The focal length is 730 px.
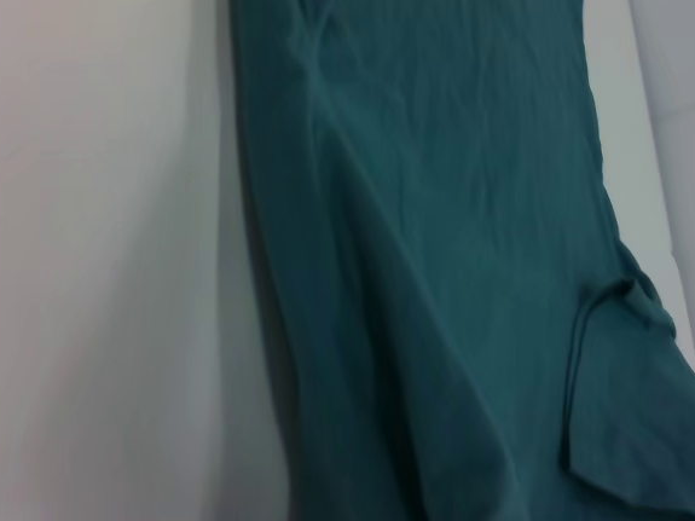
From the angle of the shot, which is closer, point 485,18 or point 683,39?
point 485,18

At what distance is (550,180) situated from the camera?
0.530 meters

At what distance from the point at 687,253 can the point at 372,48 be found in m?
0.713

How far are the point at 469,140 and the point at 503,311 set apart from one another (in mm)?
99

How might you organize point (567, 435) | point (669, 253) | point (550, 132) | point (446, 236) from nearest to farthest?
point (446, 236)
point (567, 435)
point (550, 132)
point (669, 253)

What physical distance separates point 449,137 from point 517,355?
12.7cm

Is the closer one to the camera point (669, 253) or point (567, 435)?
point (567, 435)

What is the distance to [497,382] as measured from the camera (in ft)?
1.241

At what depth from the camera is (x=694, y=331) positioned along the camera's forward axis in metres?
0.895

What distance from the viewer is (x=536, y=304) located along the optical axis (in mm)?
450

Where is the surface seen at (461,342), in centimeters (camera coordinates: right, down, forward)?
(5.4, 3.9, 35.3)

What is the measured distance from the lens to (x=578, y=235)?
1.821 ft

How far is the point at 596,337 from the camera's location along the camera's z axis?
0.528 m

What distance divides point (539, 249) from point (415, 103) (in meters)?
0.154

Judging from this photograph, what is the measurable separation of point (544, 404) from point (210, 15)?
11.40 inches

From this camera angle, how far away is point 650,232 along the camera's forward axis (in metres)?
0.824

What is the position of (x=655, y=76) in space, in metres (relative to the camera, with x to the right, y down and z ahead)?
(0.418, -0.250, 1.012)

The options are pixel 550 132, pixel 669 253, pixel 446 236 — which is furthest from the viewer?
pixel 669 253

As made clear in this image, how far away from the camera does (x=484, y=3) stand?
1.626 feet

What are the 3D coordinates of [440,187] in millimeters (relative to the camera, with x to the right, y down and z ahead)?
(47, -37, 373)

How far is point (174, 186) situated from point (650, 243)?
0.699m

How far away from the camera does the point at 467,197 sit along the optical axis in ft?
1.312
